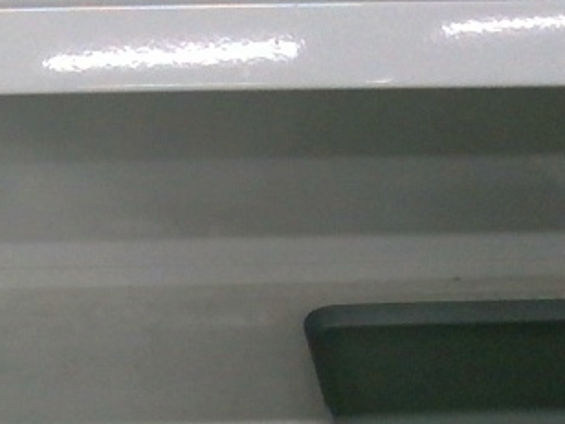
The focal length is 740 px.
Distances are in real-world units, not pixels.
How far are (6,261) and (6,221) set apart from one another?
39 mm

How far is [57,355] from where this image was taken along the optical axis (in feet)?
1.861

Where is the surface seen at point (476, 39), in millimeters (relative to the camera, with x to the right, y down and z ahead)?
(64, -57, 268)

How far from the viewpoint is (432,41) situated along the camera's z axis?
0.267 meters

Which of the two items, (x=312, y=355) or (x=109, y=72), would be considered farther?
(x=312, y=355)

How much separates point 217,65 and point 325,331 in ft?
1.236

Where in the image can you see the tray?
[551, 408]

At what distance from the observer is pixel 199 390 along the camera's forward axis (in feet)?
1.740

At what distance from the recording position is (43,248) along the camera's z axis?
0.653 metres

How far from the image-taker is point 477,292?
0.683m

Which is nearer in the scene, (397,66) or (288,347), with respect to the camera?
(397,66)

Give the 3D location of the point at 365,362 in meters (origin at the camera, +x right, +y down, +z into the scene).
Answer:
(0.063, 0.115, 0.568)

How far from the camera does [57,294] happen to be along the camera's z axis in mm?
653

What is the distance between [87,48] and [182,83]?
3.4cm

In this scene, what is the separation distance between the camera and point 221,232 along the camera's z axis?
663 mm

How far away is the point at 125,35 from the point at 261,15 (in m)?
0.046

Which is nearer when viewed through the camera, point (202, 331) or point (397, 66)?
point (397, 66)

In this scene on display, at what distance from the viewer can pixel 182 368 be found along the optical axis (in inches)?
21.97
